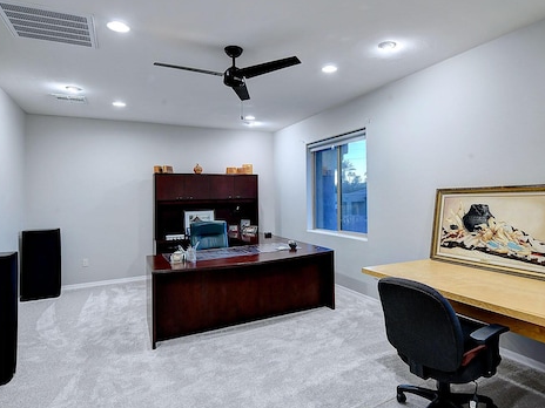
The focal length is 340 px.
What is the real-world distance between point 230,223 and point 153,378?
12.6ft

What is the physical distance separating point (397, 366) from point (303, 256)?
1.49 meters

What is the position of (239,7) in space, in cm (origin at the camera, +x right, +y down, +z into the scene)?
(-22, -136, 242)

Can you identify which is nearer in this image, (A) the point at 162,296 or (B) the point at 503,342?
(B) the point at 503,342

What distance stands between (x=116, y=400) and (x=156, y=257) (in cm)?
173

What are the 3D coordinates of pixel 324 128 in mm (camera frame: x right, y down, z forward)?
(810, -1145, 5111)

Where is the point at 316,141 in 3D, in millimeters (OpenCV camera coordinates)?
(712, -986, 5314)

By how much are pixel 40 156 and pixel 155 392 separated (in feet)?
14.3

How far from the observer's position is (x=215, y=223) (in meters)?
4.53

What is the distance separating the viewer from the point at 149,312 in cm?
342

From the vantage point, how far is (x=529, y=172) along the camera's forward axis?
2468 millimetres

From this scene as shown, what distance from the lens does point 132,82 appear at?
394 centimetres

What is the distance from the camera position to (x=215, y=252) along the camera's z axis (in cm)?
399

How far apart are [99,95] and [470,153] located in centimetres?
427

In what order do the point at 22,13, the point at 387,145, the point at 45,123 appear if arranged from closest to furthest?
the point at 22,13 → the point at 387,145 → the point at 45,123

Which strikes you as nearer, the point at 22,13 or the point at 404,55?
the point at 22,13

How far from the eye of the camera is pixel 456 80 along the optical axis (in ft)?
10.1

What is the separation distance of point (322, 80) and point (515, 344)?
10.3 feet

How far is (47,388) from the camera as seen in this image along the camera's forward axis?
8.31 ft

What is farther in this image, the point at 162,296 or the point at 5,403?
the point at 162,296

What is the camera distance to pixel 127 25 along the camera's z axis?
2.69 m

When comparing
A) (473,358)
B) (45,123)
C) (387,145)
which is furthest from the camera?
(45,123)

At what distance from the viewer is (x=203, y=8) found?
8.04 feet
